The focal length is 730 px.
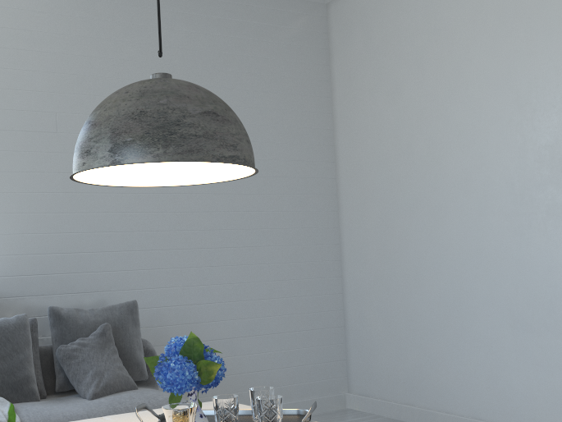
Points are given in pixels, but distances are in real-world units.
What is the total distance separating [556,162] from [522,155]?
28 cm

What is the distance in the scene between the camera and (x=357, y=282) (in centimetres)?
633

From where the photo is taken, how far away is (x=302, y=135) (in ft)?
21.2

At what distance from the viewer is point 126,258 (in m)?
5.52

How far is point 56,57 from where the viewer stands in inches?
212

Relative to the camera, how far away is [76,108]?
17.8ft

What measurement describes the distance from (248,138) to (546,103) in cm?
297

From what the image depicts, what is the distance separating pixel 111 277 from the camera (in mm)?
5443

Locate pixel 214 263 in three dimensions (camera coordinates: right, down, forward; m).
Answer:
(-0.54, 0.42, 5.89)

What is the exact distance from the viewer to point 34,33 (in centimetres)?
532

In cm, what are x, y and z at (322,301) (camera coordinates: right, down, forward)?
(36, 80, 640)

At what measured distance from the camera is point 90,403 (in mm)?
4258

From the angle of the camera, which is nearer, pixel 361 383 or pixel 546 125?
pixel 546 125

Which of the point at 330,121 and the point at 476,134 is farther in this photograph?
the point at 330,121

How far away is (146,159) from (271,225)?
13.7 ft

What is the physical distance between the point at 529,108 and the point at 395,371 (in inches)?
93.3

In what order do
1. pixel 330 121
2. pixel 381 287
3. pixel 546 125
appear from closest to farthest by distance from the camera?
pixel 546 125, pixel 381 287, pixel 330 121

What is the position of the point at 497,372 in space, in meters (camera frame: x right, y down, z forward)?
(1.48, 1.10, 4.98)

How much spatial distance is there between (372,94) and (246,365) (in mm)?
2486

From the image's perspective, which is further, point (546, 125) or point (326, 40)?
point (326, 40)

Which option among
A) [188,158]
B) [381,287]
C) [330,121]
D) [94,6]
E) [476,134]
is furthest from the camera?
[330,121]

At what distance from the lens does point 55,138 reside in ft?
17.5

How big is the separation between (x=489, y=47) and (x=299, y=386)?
3.13 m
